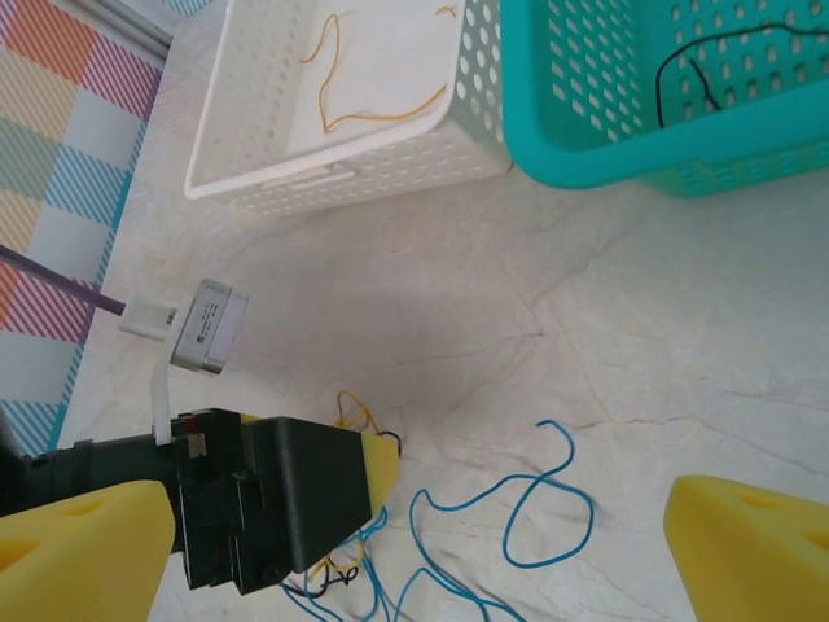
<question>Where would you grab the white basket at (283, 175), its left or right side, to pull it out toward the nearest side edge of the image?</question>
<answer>left</answer>
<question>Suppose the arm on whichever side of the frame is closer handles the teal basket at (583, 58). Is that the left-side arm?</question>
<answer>no</answer>
